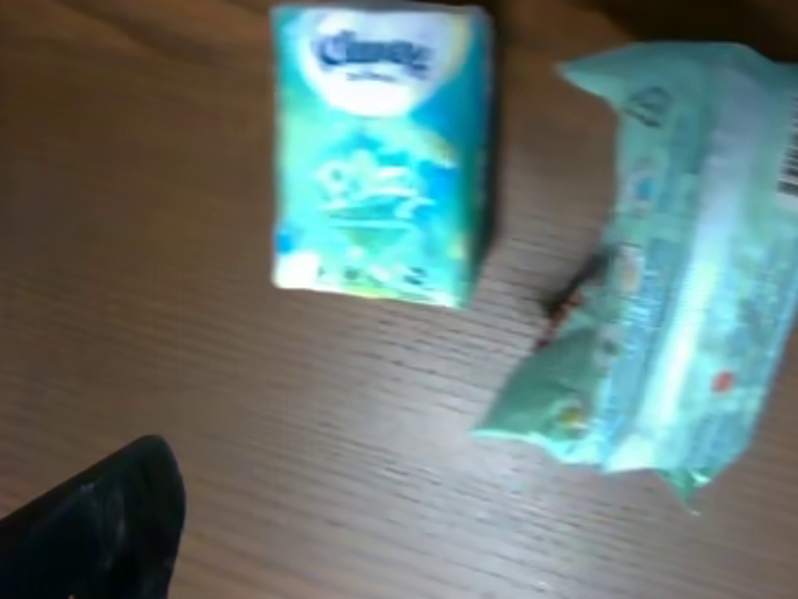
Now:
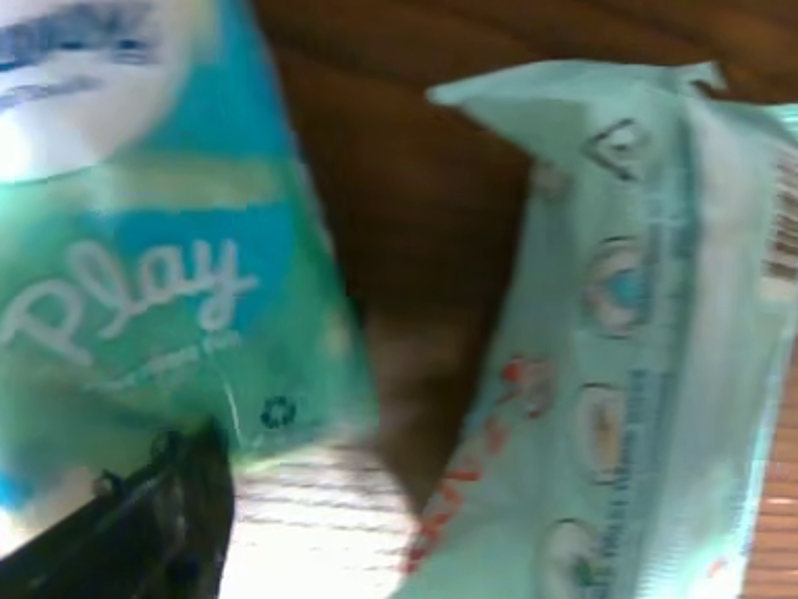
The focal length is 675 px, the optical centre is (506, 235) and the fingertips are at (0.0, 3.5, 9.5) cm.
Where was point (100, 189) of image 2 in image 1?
[379, 129]
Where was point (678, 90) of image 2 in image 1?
[716, 63]
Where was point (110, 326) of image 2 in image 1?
[357, 194]
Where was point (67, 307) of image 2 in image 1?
[343, 178]
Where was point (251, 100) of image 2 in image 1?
[466, 109]
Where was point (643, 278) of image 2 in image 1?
[661, 184]
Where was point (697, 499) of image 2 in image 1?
[701, 326]
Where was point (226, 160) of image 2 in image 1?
[443, 138]
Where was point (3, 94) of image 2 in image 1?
[358, 72]
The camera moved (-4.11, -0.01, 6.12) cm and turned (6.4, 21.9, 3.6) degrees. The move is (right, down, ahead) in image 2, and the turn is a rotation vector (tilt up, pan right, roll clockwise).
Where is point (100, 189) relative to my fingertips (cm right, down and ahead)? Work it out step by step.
Same point in image 1: (379, 129)
Lens distortion: small, but the point shifts too little to triangulate reliably
Depth by eye ≈ 8.1 cm
Right of the camera = (x − centre x) × depth ÷ focal length = (100 − 506) × 8.1 ÷ 675 = -4.9 cm
Down from the camera = (y − centre y) × depth ÷ focal length = (189 − 235) × 8.1 ÷ 675 = -0.6 cm
From the fingertips = (right, down, depth) − fingertips = (-4.9, -0.6, 8.1) − (0.0, 3.5, 9.5) = (-4.9, -4.1, -1.4) cm
Would closing now pinch that exact spot? no
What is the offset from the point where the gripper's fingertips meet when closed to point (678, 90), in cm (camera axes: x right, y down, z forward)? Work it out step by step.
Same point in image 1: (716, 63)
Lens distortion: small
Without the rotation = (716, 63) rotated by (-6.4, -21.9, -3.6) degrees = (442, 143)
Shift in x = 442 − 678 = -236 px
Pixels from centre = 442 − 506 = -64 px
Depth = (focal length × move right − pixels from centre × move ahead) ÷ shift = (675 × (-4.11) − (-64) × 6.12) ÷ (-236) = (-2774.25 − (-391.68)) ÷ (-236) = -2382.57 ÷ (-236) = 10.1 cm
Right of the camera = (x − centre x) × depth ÷ focal length = (678 − 506) × 10.1 ÷ 675 = 2.6 cm
Down from the camera = (y − centre y) × depth ÷ focal length = (90 − 235) × 10.1 ÷ 675 = -2.2 cm
From the fingertips = (right, down, depth) − fingertips = (2.6, -2.2, 10.1) − (0.0, 3.5, 9.5) = (2.6, -5.7, 0.6) cm
Would closing now pinch that exact spot? no
